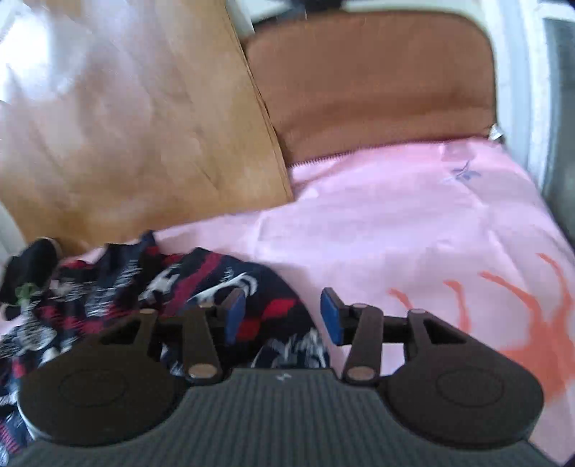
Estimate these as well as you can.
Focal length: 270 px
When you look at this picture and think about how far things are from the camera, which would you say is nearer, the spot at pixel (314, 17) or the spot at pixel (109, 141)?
spot at pixel (314, 17)
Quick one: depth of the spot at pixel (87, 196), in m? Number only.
0.327
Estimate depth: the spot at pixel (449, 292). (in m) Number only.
0.146
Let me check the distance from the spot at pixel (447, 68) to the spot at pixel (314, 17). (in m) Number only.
0.170
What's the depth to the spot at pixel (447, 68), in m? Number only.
0.238
